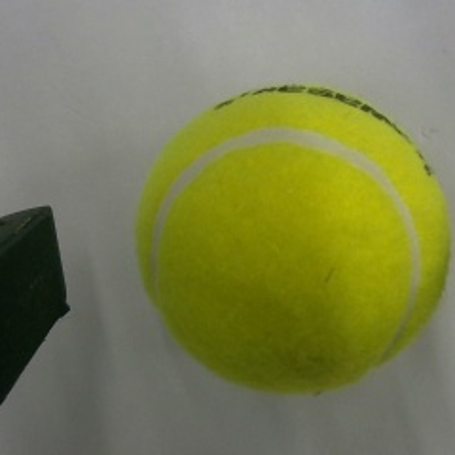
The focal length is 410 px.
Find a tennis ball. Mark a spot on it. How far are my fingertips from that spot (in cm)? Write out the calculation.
Where the fingertips would meet: at (268, 251), depth ≈ 11.2 cm
Tennis ball: at (294, 222), depth ≈ 6.4 cm
Ahead = object depth − fingertip depth = 6.4 − 11.2 = -4.8 cm
Right of the fingertips ≈ 0.0 cm
Down from the fingertips ≈ -0.7 cm
Straight-line distance = √(ahead² + right² + down²) = √((-4.8)² + 0.0² + (-0.7)²) = 4.9 cm
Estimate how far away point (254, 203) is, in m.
0.065
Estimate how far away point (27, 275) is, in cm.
7.7
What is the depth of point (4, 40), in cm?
13.1
